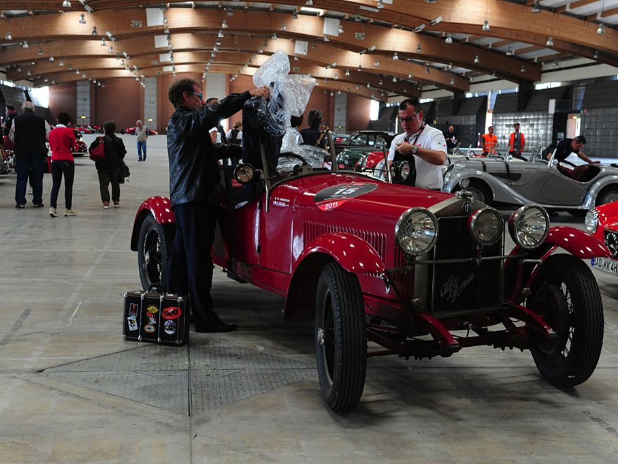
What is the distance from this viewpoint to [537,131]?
34.3 m

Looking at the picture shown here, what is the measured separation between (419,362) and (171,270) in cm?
184

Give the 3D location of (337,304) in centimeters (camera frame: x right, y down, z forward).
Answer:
(14, 35, 299)

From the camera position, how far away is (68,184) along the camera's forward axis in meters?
9.70

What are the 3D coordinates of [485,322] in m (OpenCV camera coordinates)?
(0.96, 0.49, 3.39)

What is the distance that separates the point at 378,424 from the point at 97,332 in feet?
7.23

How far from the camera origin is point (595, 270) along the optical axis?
7.00 m

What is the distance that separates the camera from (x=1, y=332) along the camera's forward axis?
419 cm

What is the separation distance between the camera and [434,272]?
323 centimetres

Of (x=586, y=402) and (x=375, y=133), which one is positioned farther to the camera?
(x=375, y=133)

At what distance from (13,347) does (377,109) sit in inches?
2190

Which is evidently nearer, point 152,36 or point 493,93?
point 152,36

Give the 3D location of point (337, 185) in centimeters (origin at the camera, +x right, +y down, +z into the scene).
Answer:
(19, -30, 401)

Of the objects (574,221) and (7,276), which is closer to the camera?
(7,276)

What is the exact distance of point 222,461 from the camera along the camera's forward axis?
2585 millimetres

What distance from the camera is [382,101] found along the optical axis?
180 feet

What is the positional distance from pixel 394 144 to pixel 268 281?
212cm

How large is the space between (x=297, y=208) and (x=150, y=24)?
24776 mm

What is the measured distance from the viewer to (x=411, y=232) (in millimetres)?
3095

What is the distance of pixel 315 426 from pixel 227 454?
0.48 m

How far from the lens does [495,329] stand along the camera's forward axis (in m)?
4.71

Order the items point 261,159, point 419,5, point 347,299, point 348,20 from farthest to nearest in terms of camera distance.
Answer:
point 348,20 → point 419,5 → point 261,159 → point 347,299

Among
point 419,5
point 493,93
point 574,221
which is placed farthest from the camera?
point 493,93
